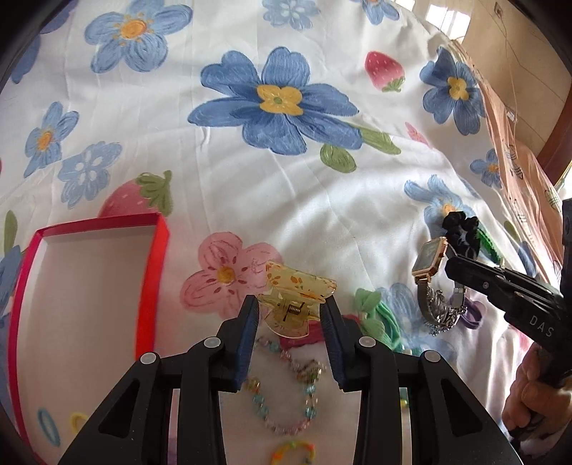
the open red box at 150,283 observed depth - 0.126 m
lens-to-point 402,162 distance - 0.279 m
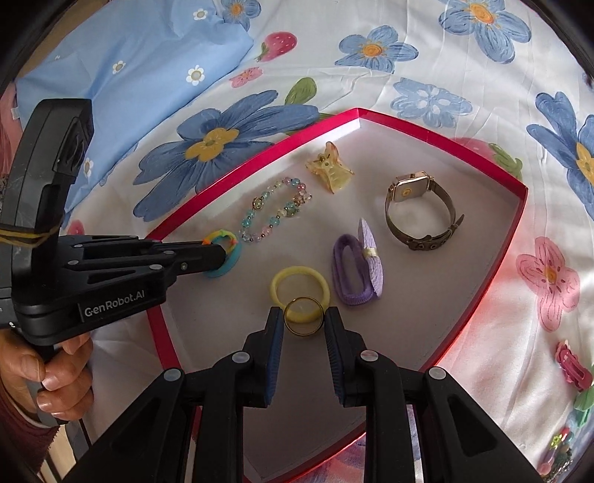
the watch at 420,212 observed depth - 0.158 m
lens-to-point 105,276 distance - 0.077 m
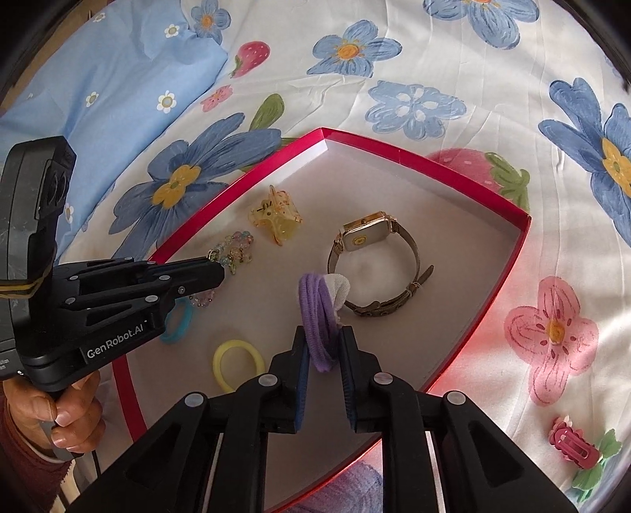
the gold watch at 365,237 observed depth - 0.153 m
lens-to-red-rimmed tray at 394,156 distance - 0.181 m
